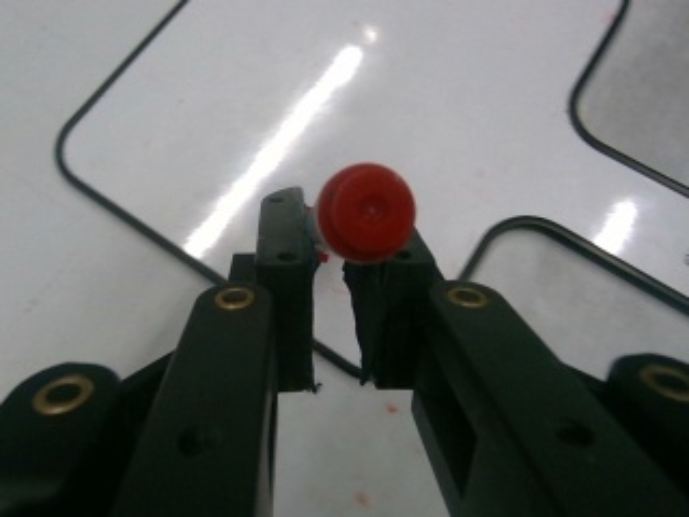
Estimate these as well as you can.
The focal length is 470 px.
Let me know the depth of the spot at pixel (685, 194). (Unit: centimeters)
18.1 centimeters
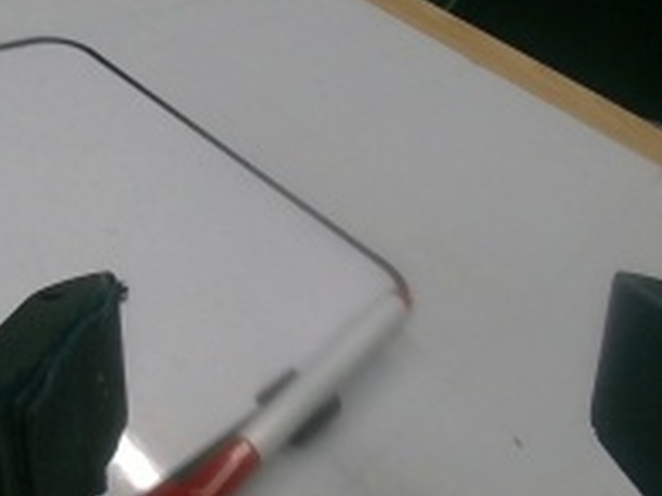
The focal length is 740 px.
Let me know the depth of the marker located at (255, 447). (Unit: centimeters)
18.8 centimeters
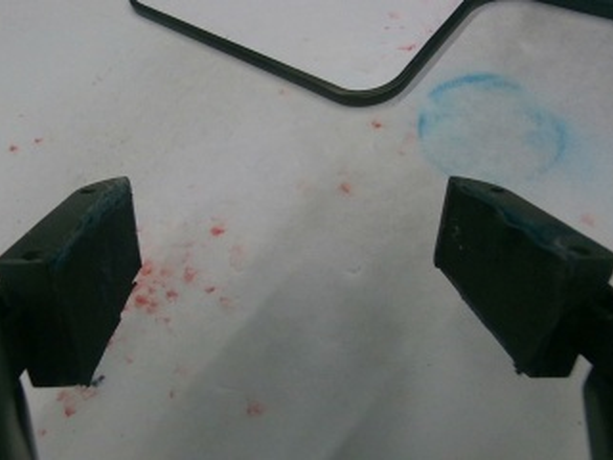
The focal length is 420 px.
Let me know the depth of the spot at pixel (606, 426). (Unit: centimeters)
6.6 centimeters
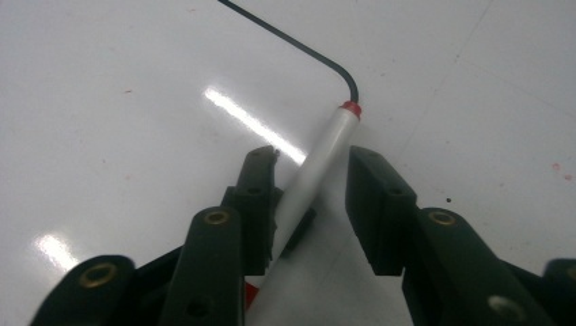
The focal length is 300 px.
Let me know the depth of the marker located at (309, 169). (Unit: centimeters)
11.4 centimeters
